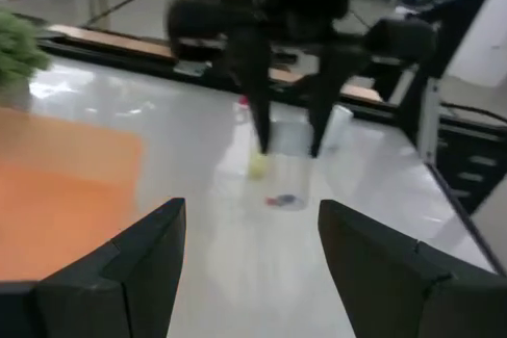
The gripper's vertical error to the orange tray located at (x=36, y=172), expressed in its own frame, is 9.0 centimeters down.
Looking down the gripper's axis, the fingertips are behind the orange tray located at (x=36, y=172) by 24.5 centimeters.
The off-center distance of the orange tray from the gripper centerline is 21.8 centimeters to the left.
